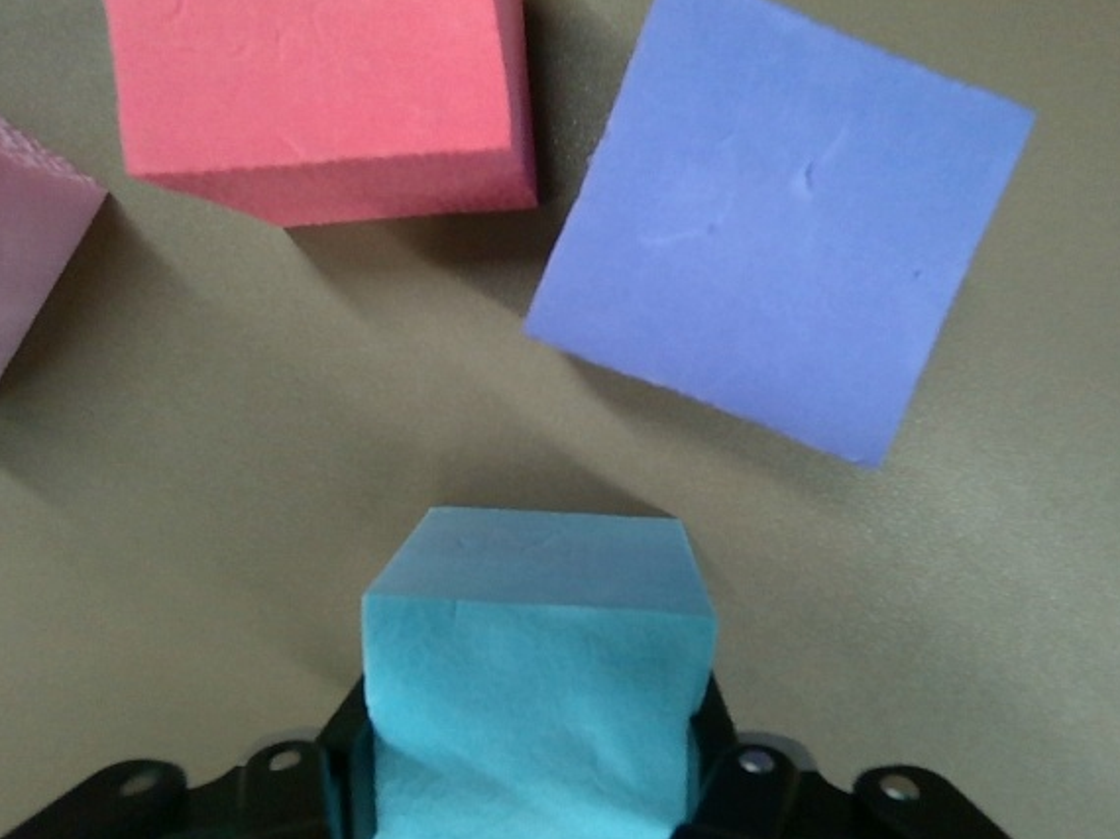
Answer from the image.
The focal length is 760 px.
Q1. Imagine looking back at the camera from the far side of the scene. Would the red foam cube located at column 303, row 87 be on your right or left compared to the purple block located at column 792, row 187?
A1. Right.

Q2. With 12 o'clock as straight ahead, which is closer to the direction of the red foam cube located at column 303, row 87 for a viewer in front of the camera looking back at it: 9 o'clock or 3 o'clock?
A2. 3 o'clock.

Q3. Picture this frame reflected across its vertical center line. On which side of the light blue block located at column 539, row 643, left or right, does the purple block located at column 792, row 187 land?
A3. Left.

